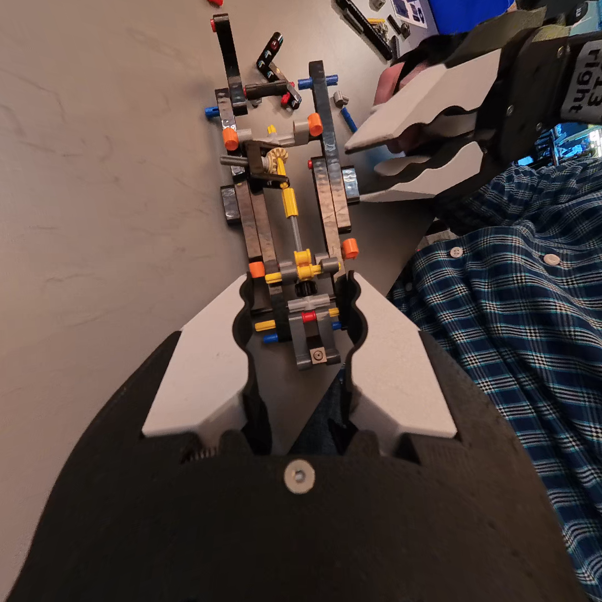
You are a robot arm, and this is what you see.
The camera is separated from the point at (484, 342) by 19.0cm.
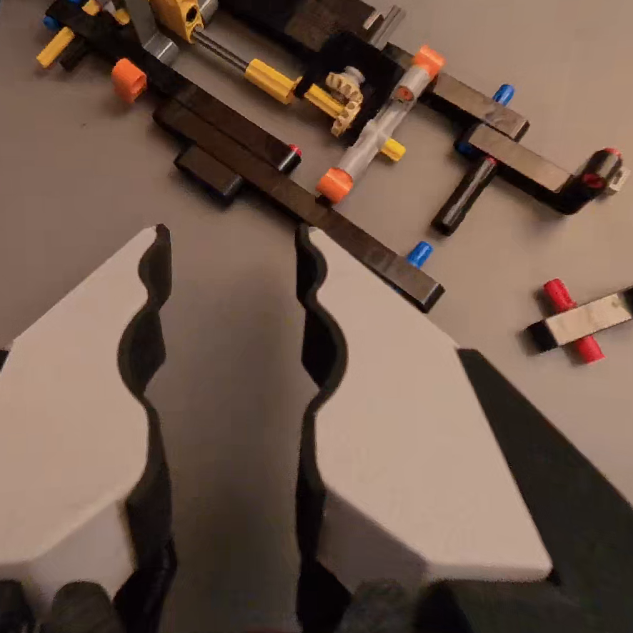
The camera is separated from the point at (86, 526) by 6.4cm.
